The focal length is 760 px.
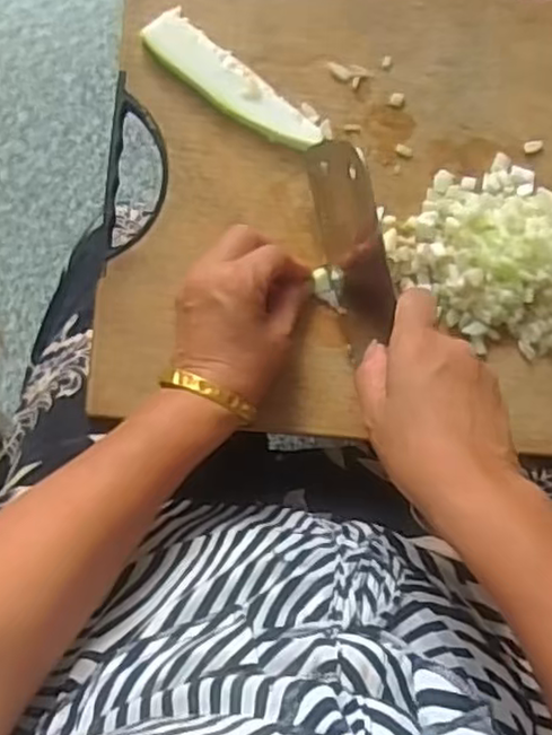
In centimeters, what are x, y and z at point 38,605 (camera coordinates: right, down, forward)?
(-9.7, 9.7, 30.4)

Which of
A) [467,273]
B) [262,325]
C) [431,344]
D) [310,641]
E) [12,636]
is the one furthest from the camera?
[467,273]

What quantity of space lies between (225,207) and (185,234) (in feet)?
0.099

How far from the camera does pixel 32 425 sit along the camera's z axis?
49.3 cm

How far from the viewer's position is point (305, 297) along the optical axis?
0.468 m

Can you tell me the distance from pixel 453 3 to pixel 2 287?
0.565 m

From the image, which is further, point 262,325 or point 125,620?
point 262,325

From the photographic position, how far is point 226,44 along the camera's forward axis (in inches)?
19.29

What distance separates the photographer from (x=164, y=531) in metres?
0.418

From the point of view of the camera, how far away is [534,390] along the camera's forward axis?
48.7 cm

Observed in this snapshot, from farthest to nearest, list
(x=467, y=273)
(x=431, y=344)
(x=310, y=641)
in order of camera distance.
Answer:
(x=467, y=273)
(x=431, y=344)
(x=310, y=641)

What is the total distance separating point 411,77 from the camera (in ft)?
1.631

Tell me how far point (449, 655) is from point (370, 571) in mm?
54

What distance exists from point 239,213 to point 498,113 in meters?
0.181

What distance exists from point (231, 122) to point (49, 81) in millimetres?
510

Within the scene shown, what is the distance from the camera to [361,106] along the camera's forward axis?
49.6cm

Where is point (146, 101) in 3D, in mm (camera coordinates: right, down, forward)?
(-81, -166, 481)

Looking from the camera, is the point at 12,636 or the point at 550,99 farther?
the point at 550,99

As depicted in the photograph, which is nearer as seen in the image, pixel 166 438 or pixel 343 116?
pixel 166 438

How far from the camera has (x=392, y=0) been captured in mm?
504

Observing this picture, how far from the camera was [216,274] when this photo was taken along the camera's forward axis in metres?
0.407

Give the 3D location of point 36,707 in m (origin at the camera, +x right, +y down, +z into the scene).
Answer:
(-0.101, 0.143, 0.313)

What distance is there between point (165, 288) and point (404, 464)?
0.198 m
